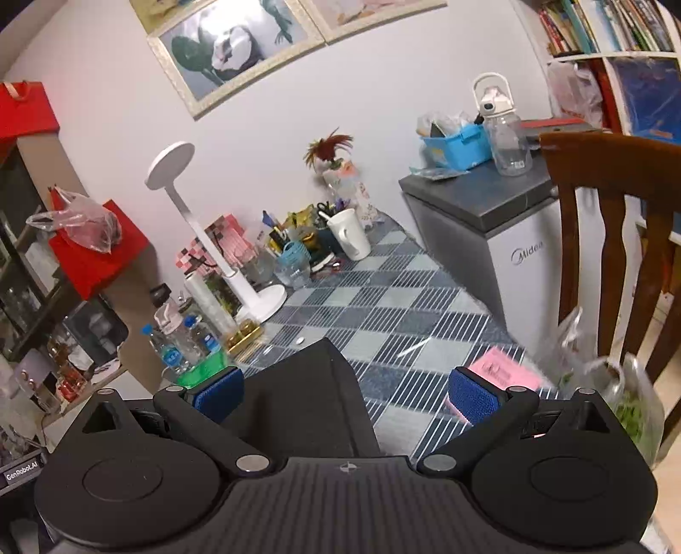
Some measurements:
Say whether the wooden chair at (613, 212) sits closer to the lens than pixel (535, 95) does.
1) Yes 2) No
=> 1) Yes
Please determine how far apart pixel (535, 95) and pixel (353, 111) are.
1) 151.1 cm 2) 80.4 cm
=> 2) 80.4 cm
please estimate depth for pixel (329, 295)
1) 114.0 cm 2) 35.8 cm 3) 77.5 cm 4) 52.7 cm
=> 3) 77.5 cm
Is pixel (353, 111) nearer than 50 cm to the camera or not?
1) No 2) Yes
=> 1) No
